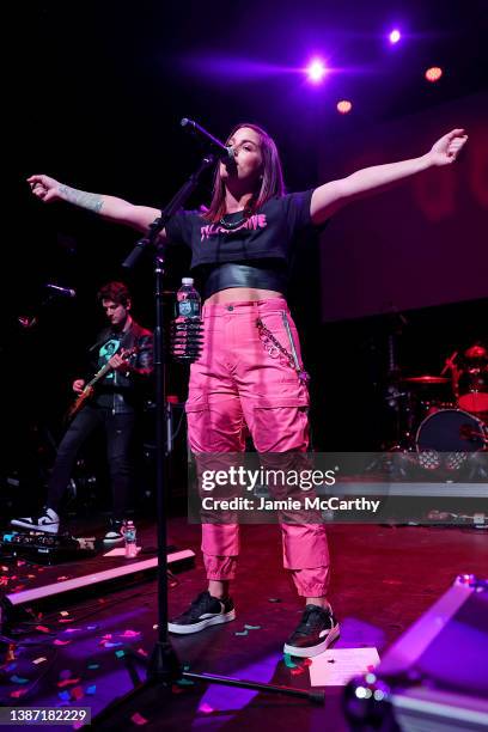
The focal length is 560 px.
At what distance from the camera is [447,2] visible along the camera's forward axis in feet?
19.3

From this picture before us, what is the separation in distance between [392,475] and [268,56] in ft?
15.8

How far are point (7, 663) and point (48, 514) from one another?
2.46m

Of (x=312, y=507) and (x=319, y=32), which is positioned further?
(x=319, y=32)

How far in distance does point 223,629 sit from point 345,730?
36.7 inches

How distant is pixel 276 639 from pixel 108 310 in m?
3.26

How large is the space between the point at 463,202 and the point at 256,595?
20.2 ft

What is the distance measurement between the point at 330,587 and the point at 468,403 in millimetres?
4106

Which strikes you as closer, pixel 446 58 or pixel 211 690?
pixel 211 690

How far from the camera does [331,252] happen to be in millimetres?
8508

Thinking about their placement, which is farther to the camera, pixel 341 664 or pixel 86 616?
pixel 86 616

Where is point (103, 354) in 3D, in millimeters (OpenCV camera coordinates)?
(-1207, -98, 4848)

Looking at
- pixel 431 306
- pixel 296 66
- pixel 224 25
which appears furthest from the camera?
pixel 431 306

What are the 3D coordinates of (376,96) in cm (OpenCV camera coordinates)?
(181, -369, 772)

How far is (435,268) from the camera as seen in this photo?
755 cm

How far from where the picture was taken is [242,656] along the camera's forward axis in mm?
2141

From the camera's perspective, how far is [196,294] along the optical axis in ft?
7.22

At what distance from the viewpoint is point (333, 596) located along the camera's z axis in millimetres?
2859

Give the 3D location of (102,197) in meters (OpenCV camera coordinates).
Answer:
(-0.63, -0.75, 2.51)

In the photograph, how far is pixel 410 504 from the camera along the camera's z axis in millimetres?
5195

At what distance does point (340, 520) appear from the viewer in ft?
17.0

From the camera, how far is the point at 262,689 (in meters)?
1.70

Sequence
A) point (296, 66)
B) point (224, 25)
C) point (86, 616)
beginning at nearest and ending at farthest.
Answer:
point (86, 616), point (224, 25), point (296, 66)
